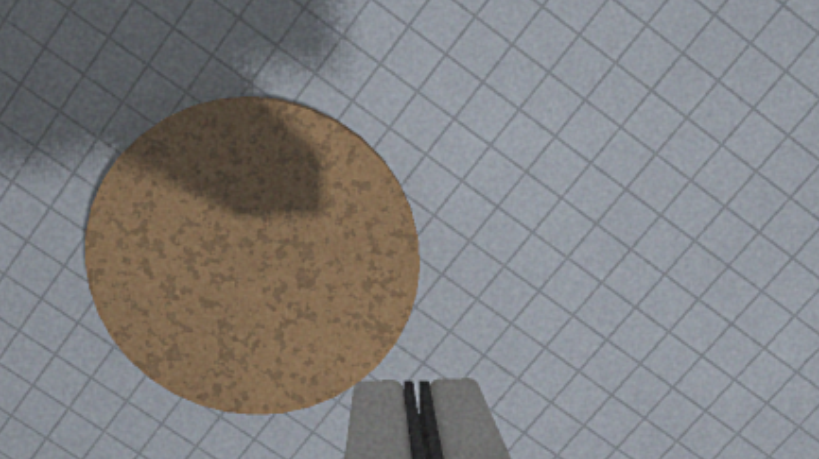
Q1. I'm aiming for the coaster @ column 252, row 255: left or right from here? Use a full sentence.
A1. The side of the gripper that the coaster @ column 252, row 255 is on is the left.

Q2. I'm aiming for the spot at column 101, row 365: left or right from here? Use a full sentence.
A2. The side of the gripper that the spot at column 101, row 365 is on is the left.

Q3. What's the forward offset of the coaster @ column 252, row 255 from the fingertips along the tool axis? Use a full sentence.
A3. Measured along the approach axis, the fingertips are short of the coaster @ column 252, row 255 by 3.2 in.

Q4. What depth would a depth sensor at the camera report for the spot at column 101, row 365? Use a full sentence.
A4. The spot at column 101, row 365 lies at roughly 9.2 in from the camera.

